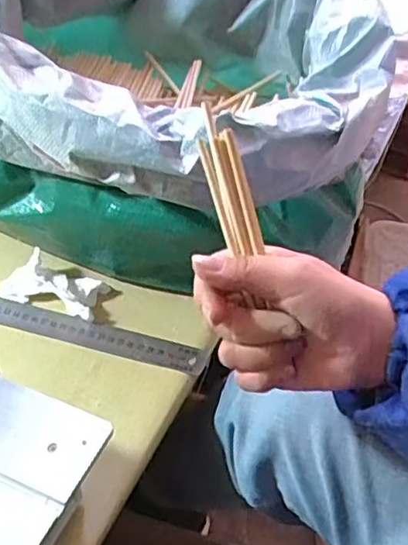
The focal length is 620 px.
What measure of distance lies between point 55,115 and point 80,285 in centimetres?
19.1

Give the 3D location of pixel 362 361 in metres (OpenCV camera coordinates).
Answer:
(0.095, 0.054, 0.369)

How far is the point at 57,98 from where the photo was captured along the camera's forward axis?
1.552 ft

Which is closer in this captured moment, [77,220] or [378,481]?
[378,481]

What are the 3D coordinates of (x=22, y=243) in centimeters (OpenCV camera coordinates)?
(-19.2, -3.0, 66.3)

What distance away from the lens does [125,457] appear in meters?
0.508

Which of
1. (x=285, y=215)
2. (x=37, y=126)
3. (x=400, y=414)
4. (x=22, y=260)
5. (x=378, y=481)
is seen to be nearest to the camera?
(x=400, y=414)

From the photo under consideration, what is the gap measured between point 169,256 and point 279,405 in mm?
187

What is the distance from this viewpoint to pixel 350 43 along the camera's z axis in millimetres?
550

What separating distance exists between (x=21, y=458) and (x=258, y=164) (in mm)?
266

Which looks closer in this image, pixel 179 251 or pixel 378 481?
pixel 378 481

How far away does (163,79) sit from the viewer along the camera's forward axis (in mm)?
644

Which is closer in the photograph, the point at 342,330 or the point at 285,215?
the point at 342,330

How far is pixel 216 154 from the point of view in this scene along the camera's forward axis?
36.7 centimetres

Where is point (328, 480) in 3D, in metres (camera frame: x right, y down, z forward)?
(0.090, 0.150, 0.439)

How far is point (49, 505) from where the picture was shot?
390mm

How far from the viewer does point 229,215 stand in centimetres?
37.3

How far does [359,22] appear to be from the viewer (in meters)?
0.536

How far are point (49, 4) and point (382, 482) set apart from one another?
0.524 metres

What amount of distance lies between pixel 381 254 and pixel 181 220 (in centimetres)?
72.0

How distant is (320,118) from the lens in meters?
0.483

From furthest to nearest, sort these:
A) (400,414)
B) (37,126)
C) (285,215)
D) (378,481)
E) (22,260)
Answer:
(22,260) → (285,215) → (37,126) → (378,481) → (400,414)

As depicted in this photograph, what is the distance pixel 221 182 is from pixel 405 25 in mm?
785
